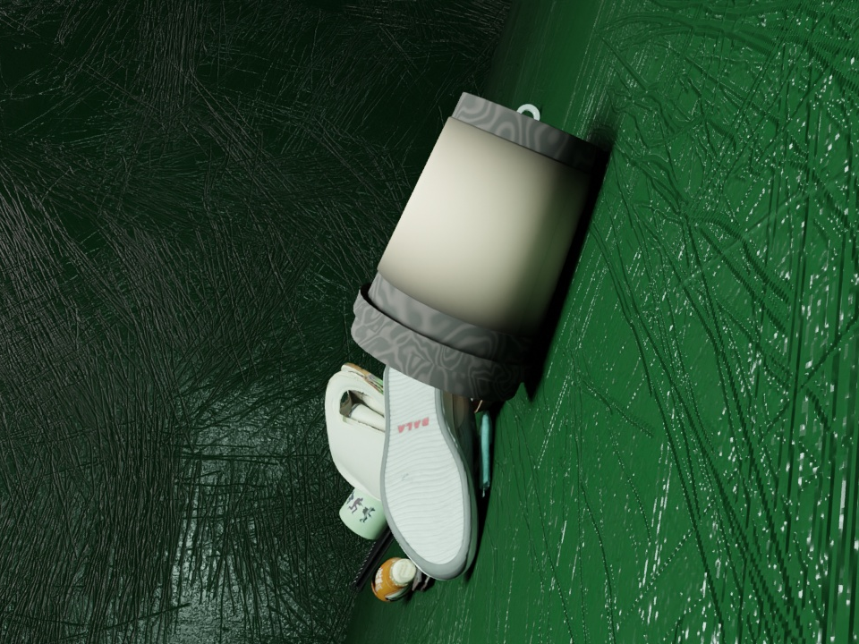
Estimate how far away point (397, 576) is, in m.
1.176
